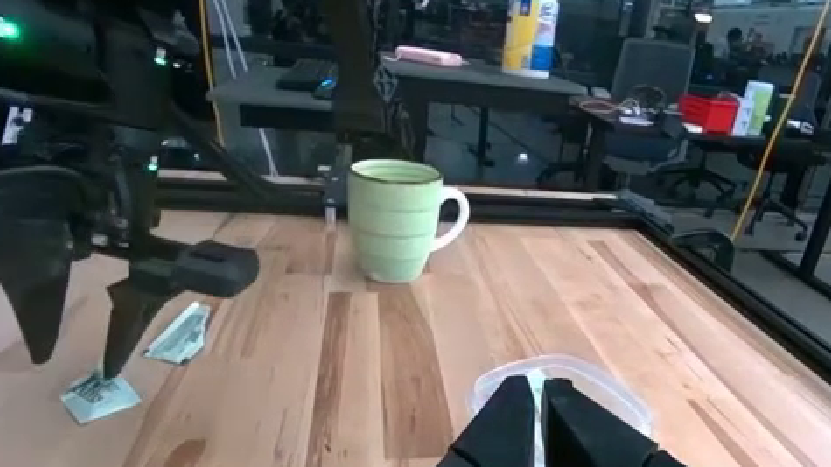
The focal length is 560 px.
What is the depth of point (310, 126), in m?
1.36
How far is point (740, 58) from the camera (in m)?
3.69
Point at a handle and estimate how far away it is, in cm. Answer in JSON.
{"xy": [453, 195], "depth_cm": 56.2}
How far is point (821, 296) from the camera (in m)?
3.15
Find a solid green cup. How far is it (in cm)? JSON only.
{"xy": [399, 193], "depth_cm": 50.3}
